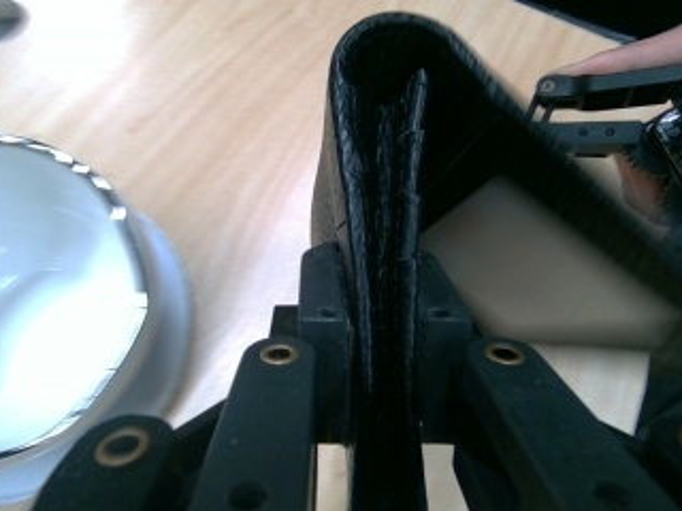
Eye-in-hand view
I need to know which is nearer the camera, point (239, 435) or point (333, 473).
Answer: point (239, 435)
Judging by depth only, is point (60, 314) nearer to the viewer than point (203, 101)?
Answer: yes
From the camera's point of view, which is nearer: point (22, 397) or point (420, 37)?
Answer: point (420, 37)
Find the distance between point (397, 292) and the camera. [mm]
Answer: 85 millimetres
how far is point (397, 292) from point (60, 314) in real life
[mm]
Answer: 157 millimetres
